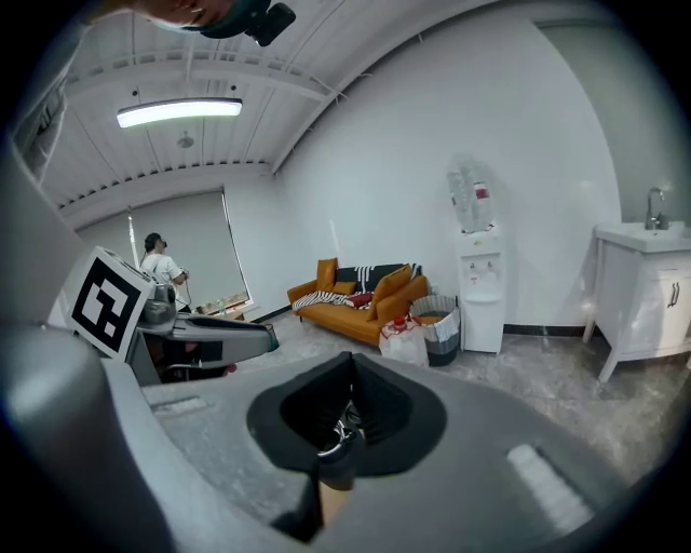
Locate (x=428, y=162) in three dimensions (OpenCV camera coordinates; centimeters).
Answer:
(68.8, -91.8, 117.4)

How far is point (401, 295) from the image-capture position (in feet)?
3.866

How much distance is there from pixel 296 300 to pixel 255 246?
56.00 inches

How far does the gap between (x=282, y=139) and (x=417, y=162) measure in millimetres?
2373

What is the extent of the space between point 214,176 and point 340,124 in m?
2.356

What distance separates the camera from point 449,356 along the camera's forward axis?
988mm

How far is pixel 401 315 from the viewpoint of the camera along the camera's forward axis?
1.142 meters

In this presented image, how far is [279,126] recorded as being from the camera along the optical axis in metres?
1.919

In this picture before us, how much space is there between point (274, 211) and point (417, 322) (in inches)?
127.95

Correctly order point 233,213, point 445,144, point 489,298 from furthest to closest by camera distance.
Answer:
1. point 233,213
2. point 445,144
3. point 489,298

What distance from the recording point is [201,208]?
2.306 m

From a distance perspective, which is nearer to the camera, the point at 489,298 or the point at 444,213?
the point at 489,298

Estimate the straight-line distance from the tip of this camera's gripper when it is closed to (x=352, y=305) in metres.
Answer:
1.435

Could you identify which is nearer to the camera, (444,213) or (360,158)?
(444,213)

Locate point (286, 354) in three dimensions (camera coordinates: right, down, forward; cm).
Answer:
(-69.4, 96.8, 167.3)

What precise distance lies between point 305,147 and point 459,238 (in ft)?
8.501

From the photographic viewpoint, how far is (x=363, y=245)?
197.1 centimetres

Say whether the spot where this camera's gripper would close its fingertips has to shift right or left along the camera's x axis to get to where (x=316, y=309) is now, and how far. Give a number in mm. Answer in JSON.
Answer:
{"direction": "left", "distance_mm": 355}

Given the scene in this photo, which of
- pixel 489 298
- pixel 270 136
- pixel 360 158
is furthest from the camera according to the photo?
pixel 270 136

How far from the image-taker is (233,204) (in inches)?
101.71

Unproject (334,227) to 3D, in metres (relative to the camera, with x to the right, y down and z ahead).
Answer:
(-0.192, -0.596, 2.254)

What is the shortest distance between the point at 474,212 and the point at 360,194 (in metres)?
1.239

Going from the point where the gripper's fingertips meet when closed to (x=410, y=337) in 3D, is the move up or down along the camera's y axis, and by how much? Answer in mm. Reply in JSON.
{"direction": "down", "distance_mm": 314}

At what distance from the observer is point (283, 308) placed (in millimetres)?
3163

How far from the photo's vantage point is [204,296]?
2.351m

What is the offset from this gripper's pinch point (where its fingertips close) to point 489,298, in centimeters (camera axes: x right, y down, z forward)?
(94.7, 14.0, 77.1)

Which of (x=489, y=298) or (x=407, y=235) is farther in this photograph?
(x=407, y=235)
